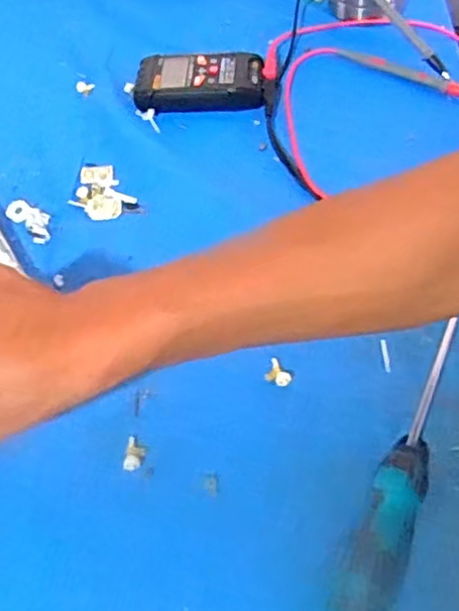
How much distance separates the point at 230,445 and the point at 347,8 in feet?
1.409

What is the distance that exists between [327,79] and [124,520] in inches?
15.65

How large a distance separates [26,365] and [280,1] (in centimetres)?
47.7

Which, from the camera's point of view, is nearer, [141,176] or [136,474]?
[136,474]

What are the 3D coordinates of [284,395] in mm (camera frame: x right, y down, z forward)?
(36, 53, 427)

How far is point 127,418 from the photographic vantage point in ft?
1.414

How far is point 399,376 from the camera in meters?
0.422

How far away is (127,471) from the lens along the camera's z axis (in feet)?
1.357

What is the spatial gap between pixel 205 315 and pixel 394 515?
5.77 inches

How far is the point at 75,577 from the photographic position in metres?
0.392

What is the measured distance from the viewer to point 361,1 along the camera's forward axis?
1.844 feet

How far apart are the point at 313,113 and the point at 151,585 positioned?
38.9 cm

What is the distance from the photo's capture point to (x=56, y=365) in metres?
0.345

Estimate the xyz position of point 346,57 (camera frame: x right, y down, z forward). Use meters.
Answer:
(0.109, -0.230, 0.568)

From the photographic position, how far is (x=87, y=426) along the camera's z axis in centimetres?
43.2

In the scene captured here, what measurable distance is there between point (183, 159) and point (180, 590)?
1.012 ft

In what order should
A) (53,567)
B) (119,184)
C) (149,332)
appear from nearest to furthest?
(149,332) < (53,567) < (119,184)

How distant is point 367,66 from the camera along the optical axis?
1.841 ft

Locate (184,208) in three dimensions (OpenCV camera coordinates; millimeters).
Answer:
(-35, -79, 510)

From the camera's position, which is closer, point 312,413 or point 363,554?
point 363,554

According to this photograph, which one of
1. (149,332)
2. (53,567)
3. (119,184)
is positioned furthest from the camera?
(119,184)

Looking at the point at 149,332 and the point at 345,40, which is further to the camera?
the point at 345,40

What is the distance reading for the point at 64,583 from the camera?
0.391 m
